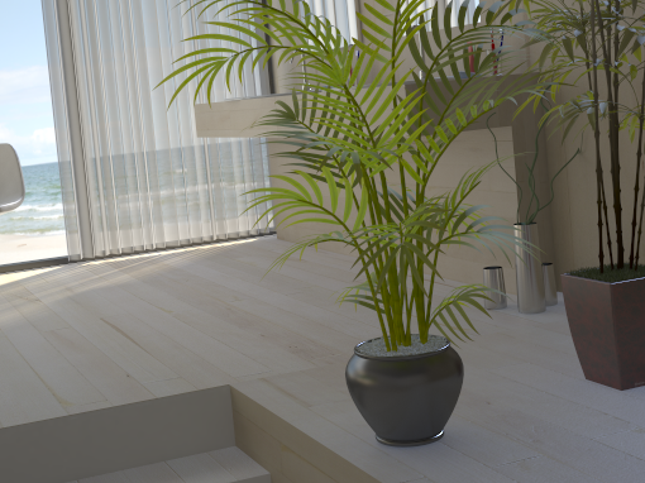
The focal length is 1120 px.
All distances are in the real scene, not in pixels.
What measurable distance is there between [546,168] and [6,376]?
6.33 ft

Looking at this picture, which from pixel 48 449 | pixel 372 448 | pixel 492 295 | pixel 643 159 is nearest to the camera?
pixel 372 448

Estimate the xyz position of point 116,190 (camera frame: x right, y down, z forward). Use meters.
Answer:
(-1.08, -0.27, 5.87)

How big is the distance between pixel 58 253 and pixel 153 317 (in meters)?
12.1

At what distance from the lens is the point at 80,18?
5667 millimetres

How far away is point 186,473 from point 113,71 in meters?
3.27

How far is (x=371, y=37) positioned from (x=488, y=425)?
0.91m

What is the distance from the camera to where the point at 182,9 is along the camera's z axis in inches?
233

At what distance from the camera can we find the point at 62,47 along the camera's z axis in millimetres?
5700

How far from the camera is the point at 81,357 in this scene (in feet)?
11.9

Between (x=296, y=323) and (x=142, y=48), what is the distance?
2.51m

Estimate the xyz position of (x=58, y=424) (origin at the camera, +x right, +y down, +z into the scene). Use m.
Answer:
(-0.68, 0.47, 2.92)

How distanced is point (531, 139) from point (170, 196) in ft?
8.47

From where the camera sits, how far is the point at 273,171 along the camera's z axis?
6.04m

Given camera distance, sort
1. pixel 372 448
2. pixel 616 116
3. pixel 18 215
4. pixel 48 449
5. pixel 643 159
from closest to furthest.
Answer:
pixel 372 448, pixel 616 116, pixel 48 449, pixel 643 159, pixel 18 215

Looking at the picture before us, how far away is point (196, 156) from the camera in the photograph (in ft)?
19.8

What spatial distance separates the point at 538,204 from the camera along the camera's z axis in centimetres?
362

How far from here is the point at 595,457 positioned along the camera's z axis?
89.7 inches

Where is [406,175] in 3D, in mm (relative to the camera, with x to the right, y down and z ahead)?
(346, -275, 4616)

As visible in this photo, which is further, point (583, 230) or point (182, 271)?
point (182, 271)

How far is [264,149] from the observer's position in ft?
20.2

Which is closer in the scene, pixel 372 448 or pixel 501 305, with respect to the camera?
pixel 372 448

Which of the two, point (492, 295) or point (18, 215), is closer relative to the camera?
point (492, 295)
